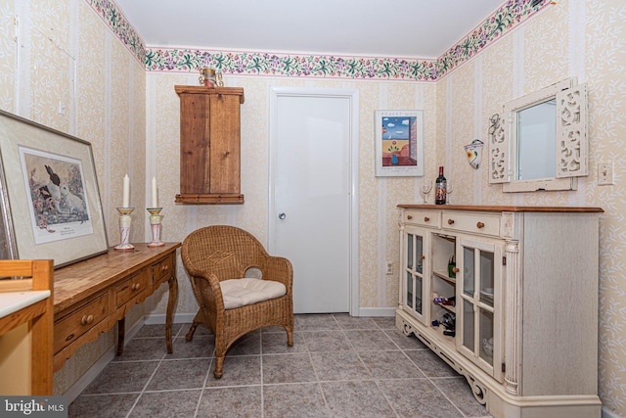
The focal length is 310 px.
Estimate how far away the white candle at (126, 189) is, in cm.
191.1
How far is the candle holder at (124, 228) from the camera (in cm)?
194.3
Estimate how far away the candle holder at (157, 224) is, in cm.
219.3
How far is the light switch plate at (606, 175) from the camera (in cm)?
155.7
